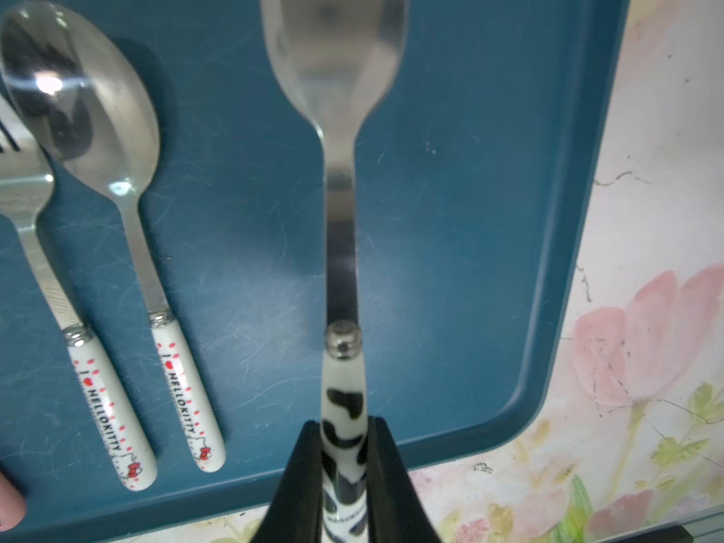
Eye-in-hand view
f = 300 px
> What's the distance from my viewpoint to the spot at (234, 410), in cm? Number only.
14.7
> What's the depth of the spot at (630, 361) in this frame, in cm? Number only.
19.7
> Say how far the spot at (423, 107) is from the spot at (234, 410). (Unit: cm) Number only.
15.1
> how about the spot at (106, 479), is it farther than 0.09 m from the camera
yes
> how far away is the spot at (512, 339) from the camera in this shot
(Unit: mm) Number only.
166
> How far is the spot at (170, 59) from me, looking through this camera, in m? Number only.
0.089
